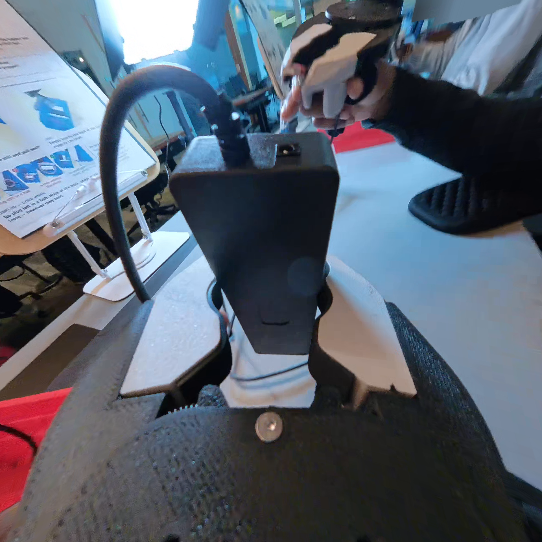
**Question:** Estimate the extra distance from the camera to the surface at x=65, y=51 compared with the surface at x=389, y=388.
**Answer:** Roughly 350.9 centimetres farther from the camera.

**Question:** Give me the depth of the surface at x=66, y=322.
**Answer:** I'd say 43.8 centimetres.

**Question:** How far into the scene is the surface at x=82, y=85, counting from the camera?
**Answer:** Estimated at 43.5 centimetres.

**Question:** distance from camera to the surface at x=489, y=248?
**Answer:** The surface at x=489, y=248 sits about 30.4 centimetres away.

